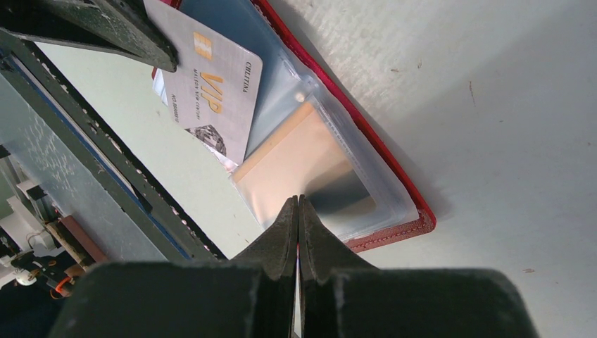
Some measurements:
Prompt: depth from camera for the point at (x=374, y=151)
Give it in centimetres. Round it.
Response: The point at (x=374, y=151) sits about 13cm away.

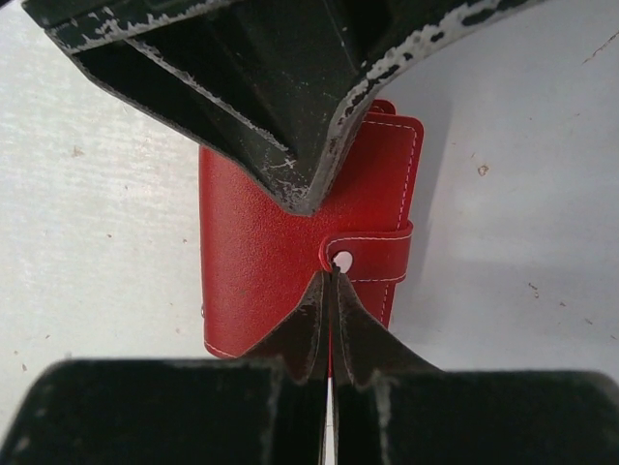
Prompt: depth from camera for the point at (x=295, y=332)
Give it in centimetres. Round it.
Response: The point at (x=295, y=332) sits about 9cm away.

